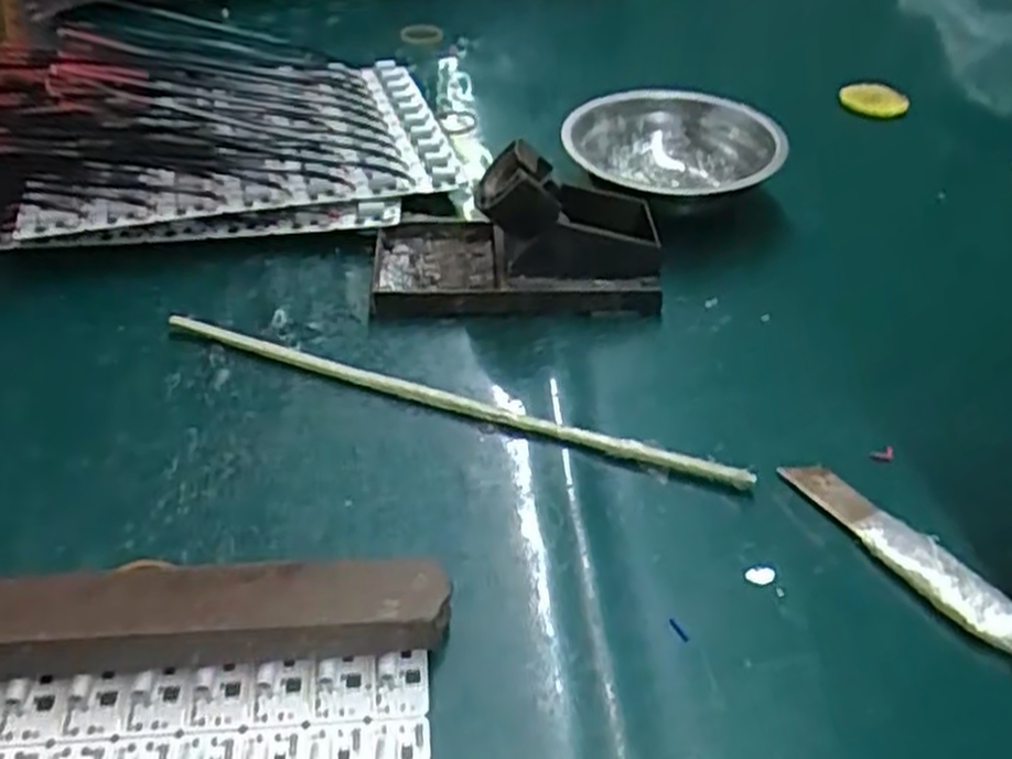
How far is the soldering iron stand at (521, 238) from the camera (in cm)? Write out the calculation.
Edges: (375, 238), (657, 232)
Physical span ≈ 14.7 cm
Span in pixels = √((657 - 375)² + (238 - 232)²) = 282 px
Focal length ≈ 880 px
Depth = focal length × physical span / span in pixels = 880 × 14.7 / 282 = 45.9 cm
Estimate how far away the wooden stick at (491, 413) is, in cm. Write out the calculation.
Edges: (168, 324), (755, 484)
Physical span ≈ 27.4 cm
Span in pixels = √((755 - 168)² + (484 - 324)²) = 608 px
Depth = focal length × physical span / span in pixels = 880 × 27.4 / 608 = 39.7 cm
